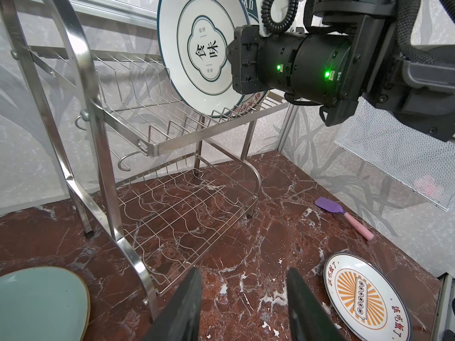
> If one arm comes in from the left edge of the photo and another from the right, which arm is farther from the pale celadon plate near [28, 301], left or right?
right
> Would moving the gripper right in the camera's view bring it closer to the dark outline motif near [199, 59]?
no
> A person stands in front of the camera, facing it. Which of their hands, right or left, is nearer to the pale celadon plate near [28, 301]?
right
